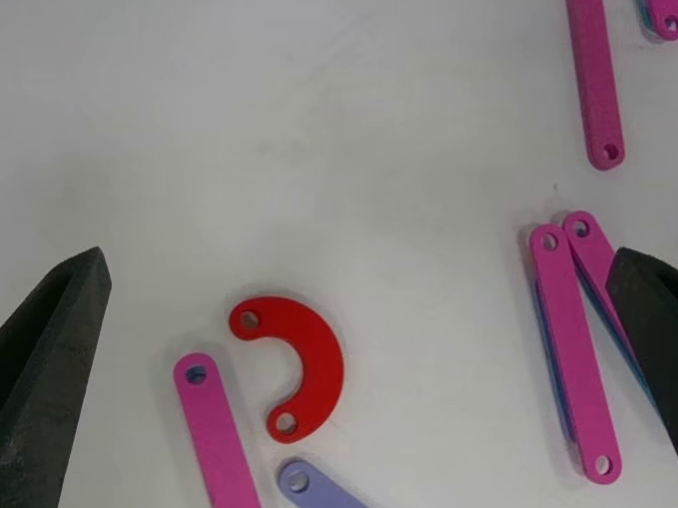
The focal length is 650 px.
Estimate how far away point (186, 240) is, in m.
0.304
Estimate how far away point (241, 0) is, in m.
0.328
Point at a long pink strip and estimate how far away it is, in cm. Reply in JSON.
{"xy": [583, 399], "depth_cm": 31.3}
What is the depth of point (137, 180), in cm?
30.4
